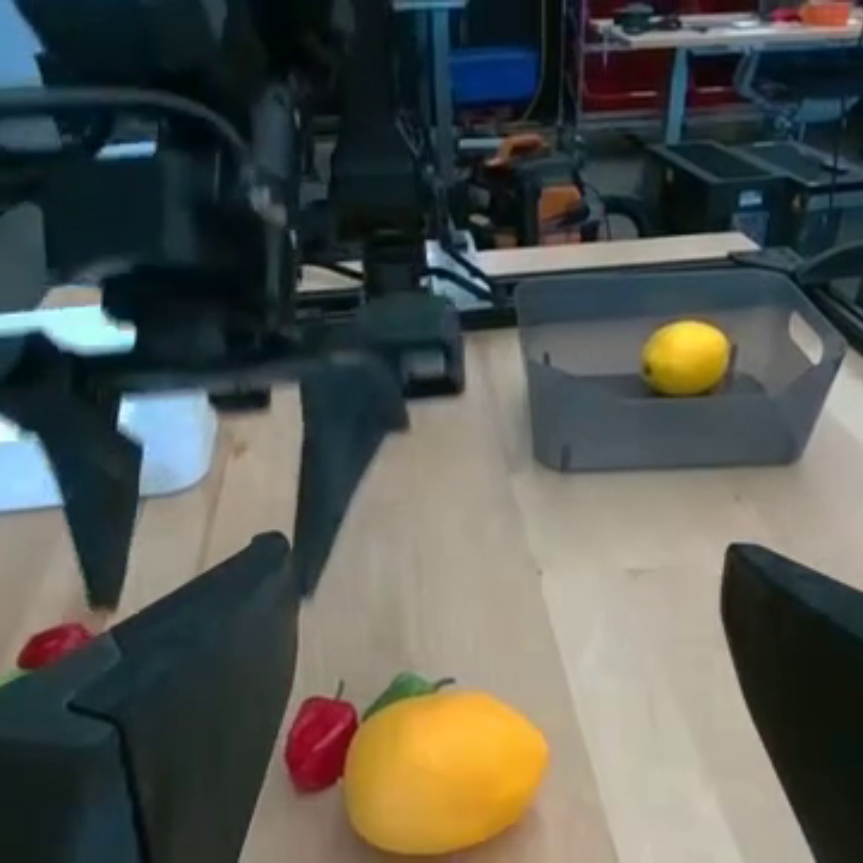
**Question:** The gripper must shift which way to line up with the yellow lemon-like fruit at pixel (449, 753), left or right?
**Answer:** Left, judging by the image.

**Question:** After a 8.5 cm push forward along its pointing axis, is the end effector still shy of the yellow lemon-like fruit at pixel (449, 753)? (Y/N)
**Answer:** Y.

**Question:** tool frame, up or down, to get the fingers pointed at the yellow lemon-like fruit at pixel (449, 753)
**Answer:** The gripper should go down.

